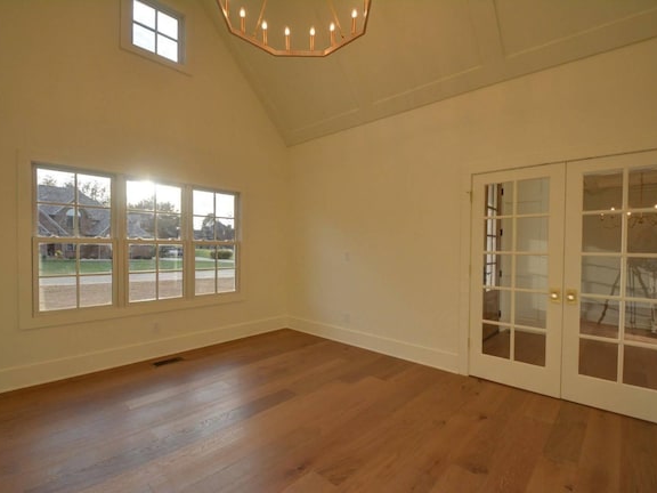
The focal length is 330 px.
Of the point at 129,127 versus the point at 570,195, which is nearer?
the point at 570,195

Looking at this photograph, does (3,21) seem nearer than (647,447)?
No

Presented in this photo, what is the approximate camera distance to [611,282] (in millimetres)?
2815

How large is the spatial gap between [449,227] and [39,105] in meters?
4.31

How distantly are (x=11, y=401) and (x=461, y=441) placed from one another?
3706 mm

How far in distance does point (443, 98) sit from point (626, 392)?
10.5ft

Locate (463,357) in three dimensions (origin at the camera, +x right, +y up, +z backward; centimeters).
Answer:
(142, -117, -348)

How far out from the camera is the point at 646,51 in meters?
2.64

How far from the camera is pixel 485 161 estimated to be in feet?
11.0

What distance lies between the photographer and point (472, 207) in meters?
3.46

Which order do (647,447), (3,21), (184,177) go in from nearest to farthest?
(647,447) → (3,21) → (184,177)

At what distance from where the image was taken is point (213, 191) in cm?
457

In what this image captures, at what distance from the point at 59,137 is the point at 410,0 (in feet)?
12.2

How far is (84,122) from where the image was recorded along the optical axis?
3.37m

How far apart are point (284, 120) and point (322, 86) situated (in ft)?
3.14

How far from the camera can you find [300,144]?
5227 millimetres

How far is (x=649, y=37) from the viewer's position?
2.61 meters

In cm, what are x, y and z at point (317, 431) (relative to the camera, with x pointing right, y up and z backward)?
(-8, -136, -241)

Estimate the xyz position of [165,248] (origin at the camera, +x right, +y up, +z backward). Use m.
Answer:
(-2.05, -0.02, -4.09)

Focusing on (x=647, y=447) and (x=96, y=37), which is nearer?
(x=647, y=447)

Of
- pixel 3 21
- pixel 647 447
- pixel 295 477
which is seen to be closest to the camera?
pixel 295 477

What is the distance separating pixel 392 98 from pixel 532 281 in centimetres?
253

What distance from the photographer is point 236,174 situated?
476 cm
